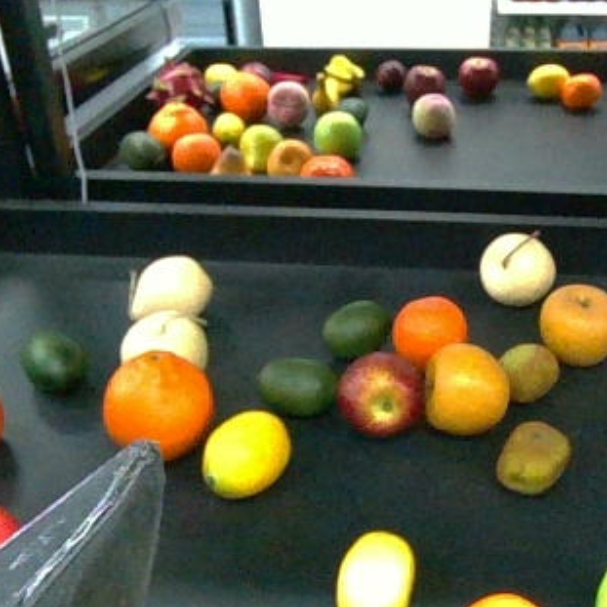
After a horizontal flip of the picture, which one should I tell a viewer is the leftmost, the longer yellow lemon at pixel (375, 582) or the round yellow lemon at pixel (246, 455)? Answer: the longer yellow lemon
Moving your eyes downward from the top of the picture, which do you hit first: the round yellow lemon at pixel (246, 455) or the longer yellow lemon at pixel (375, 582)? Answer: the round yellow lemon
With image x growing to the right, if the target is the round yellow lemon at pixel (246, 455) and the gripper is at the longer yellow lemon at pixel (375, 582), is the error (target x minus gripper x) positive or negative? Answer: negative
